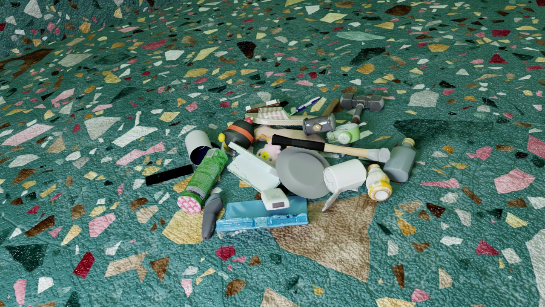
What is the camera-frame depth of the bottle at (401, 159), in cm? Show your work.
Edges: (410, 137), (393, 181)
True size across the line of sight: about 13.4 cm
Size in pixels = sqrt((410 - 393)^2 + (181 - 137)^2) = 47 px
Focal length: about 390 px
Depth = focal length * true size / size in pixels = 390 * 13.4 / 47 = 111.2 cm
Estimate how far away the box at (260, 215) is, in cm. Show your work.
Edges: (216, 220), (307, 212)
True size across the line of sight: about 23.9 cm
Size in pixels = sqrt((307 - 216)^2 + (220 - 212)^2) = 91 px
Depth = focal length * true size / size in pixels = 390 * 23.9 / 91 = 102.4 cm
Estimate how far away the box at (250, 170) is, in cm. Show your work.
Edges: (228, 146), (280, 181)
True size across the line of sight: about 18.7 cm
Size in pixels = sqrt((280 - 228)^2 + (181 - 146)^2) = 63 px
Depth = focal length * true size / size in pixels = 390 * 18.7 / 63 = 115.8 cm
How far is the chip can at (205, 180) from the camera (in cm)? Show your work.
Edges: (223, 151), (185, 211)
True size across the line of sight: about 21.0 cm
Size in pixels = sqrt((223 - 185)^2 + (211 - 151)^2) = 71 px
Depth = focal length * true size / size in pixels = 390 * 21.0 / 71 = 115.4 cm
